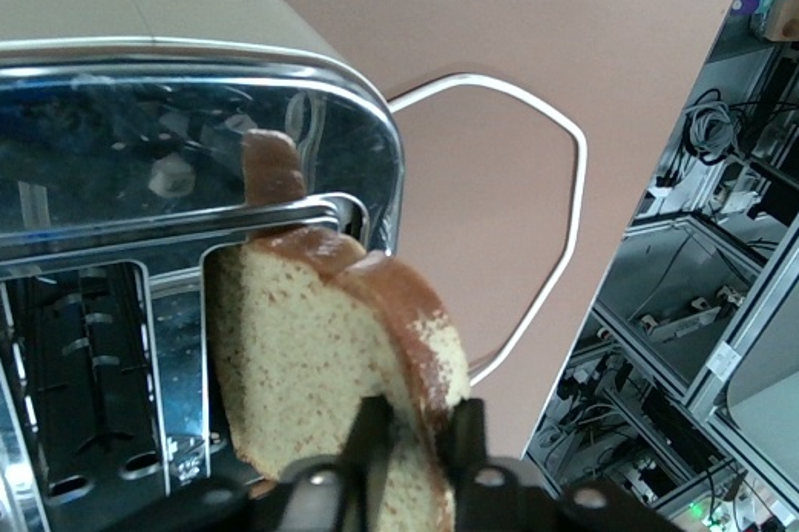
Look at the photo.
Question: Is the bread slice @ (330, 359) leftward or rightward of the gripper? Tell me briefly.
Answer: In the photo, the bread slice @ (330, 359) is found to the left of the gripper.

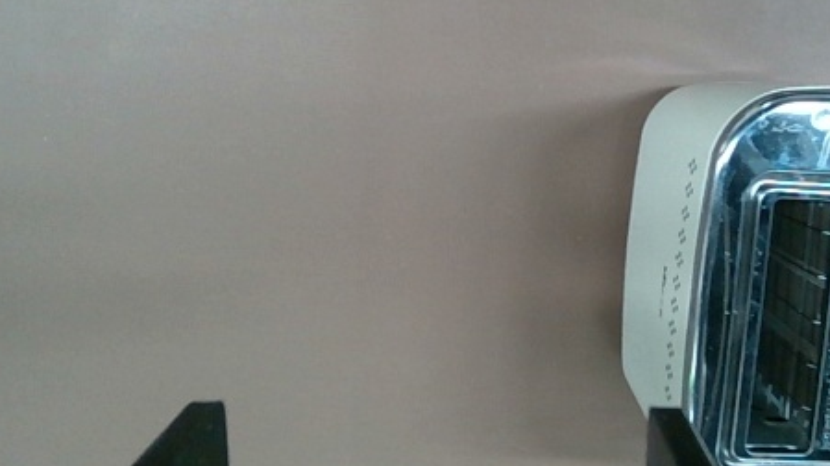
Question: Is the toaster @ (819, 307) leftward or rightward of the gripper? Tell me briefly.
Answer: In the photo, the toaster @ (819, 307) is found to the right of the gripper.

